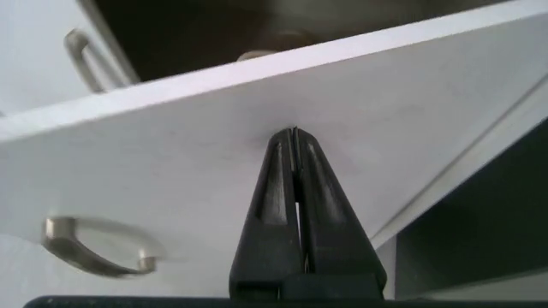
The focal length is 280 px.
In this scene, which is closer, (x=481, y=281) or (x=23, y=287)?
(x=481, y=281)

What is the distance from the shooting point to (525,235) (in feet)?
1.242

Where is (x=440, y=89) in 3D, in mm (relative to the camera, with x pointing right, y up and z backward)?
(83, 31, -138)

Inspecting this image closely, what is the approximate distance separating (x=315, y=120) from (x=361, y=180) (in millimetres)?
98

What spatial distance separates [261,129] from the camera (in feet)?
0.429

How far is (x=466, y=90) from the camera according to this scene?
143 mm

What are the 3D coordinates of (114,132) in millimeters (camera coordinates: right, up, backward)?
(-63, 8, -112)

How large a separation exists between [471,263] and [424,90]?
49.1 cm

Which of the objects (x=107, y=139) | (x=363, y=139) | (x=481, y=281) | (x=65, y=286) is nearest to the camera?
(x=107, y=139)

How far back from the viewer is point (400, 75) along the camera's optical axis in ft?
0.399

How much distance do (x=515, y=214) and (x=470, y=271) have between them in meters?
0.135

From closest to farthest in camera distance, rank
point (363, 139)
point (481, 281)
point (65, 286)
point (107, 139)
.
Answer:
point (107, 139)
point (363, 139)
point (481, 281)
point (65, 286)

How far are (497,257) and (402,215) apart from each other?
23.4 centimetres

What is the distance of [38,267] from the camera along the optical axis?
35.86 inches

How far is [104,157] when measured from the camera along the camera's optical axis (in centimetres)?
12.2

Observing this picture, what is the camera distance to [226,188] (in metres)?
0.169

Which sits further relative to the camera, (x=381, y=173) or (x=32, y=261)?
(x=32, y=261)

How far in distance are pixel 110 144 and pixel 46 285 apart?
108.6 cm

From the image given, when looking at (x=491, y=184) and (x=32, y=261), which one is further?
(x=32, y=261)

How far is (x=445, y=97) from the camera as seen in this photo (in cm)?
14.4

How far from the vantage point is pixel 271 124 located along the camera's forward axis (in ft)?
0.423

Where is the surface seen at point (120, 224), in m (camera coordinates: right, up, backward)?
(-0.094, -0.045, -0.175)

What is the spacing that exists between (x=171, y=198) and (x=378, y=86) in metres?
0.125
